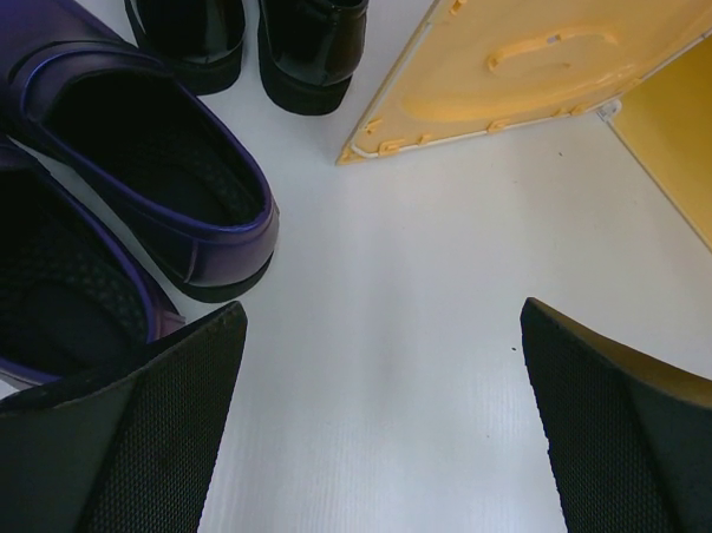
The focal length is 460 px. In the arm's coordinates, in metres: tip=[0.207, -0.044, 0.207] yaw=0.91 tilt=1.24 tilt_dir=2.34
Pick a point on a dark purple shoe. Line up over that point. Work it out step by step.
Dark purple shoe: pixel (79, 303)
Where the gripper would land: (274, 366)
Gap right in the image: about -0.117 m
Gap up in the image: about 0.027 m
Image right, in the arm's axes = (cos(yaw), sin(yaw)) = (cos(0.91), sin(0.91)) = (0.614, 0.790)
Image up, in the arm's axes = (-sin(yaw), cos(yaw)) = (-0.790, 0.614)
Move = gap right * image right + gap up * image up = -0.117 * (0.614, 0.790) + 0.027 * (-0.790, 0.614) = (-0.093, -0.076) m
Goal = tip + move = (0.207, -0.044) + (-0.093, -0.076) = (0.114, -0.120) m
Length of the move = sqrt((-0.093)^2 + (-0.076)^2) = 0.120 m
Lined up to begin with (within 0.02 m)? 0.120 >= 0.02, so no
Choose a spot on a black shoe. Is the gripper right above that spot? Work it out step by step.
Black shoe: pixel (313, 7)
Where the gripper would land: (274, 366)
Gap right in the image: about -0.009 m (measured parallel to the ground, though from here the point appears right of the landing spot)
Gap up in the image: about 0.221 m
Image right, in the arm's axes = (cos(yaw), sin(yaw)) = (cos(0.91), sin(0.91)) = (0.614, 0.790)
Image up, in the arm's axes = (-sin(yaw), cos(yaw)) = (-0.790, 0.614)
Move = gap right * image right + gap up * image up = -0.009 * (0.614, 0.790) + 0.221 * (-0.790, 0.614) = (-0.180, 0.129) m
Goal = tip + move = (0.207, -0.044) + (-0.180, 0.129) = (0.027, 0.085) m
Length of the move = sqrt((-0.180)^2 + 0.129^2) = 0.221 m
Lined up (within 0.02 m)? 0.221 >= 0.02, so no
